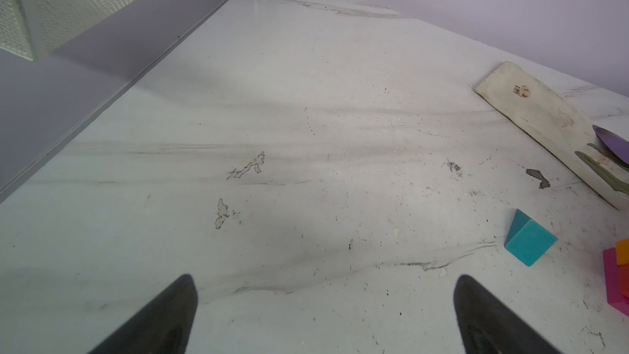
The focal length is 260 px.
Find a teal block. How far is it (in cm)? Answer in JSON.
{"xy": [530, 239], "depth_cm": 27.3}
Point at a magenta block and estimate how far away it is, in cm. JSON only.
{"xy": [620, 301], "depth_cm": 25.9}
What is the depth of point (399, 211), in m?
0.284
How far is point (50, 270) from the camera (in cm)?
20.6
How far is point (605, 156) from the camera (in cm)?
37.3
